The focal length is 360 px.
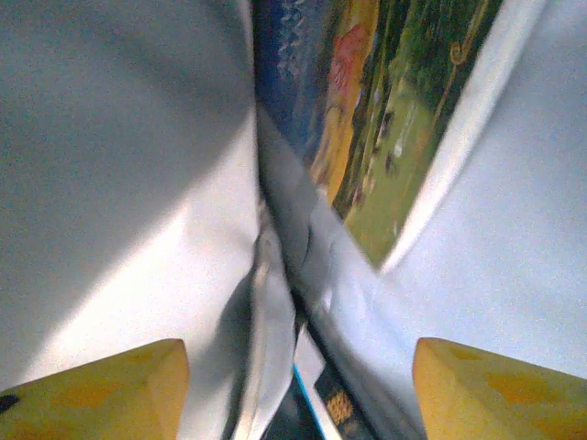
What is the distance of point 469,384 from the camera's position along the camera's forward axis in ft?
0.216

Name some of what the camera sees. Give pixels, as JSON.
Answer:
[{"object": "colourful picture book", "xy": [386, 120]}]

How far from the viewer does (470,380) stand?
6.7 centimetres

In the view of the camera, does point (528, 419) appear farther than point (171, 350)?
No

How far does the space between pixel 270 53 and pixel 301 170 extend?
6.9 centimetres

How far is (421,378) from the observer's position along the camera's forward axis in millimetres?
89

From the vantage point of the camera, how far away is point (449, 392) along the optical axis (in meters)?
0.073

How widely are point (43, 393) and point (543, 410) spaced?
0.285 feet

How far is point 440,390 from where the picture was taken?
3.04 inches

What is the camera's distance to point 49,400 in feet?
0.208

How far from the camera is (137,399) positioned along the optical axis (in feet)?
0.216

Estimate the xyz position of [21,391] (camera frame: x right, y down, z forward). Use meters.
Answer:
(-0.050, 0.031, 0.065)

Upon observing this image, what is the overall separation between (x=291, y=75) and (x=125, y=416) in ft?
0.571

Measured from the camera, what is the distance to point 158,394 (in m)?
0.075

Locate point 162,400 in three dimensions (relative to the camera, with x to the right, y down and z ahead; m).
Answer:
(-0.029, 0.038, 0.077)

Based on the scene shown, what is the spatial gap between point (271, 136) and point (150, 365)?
0.601 ft
